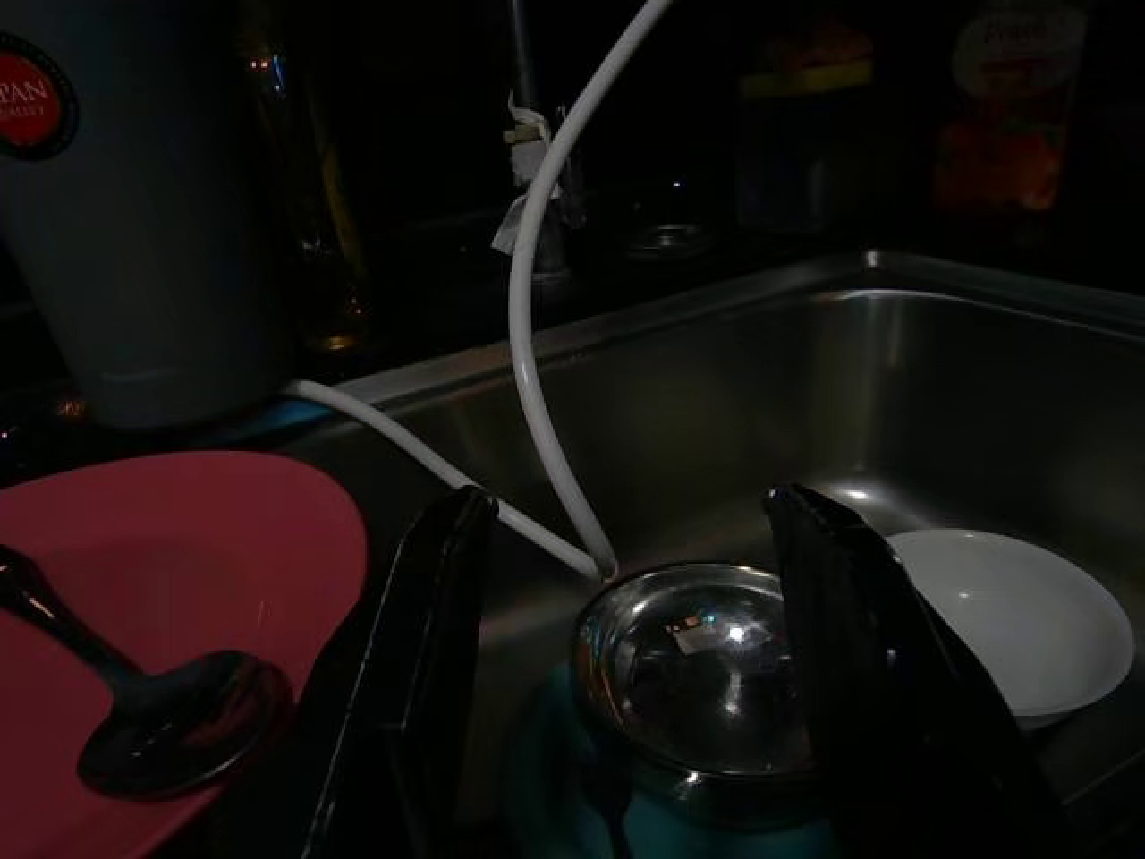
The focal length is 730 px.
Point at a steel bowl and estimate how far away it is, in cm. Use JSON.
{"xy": [682, 661], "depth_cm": 41.0}
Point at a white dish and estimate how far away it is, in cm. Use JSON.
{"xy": [1047, 630], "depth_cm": 42.6}
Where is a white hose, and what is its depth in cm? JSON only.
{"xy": [585, 523], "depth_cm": 34.0}
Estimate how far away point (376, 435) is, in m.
0.43
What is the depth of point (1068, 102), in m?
0.50
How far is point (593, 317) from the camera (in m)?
0.48
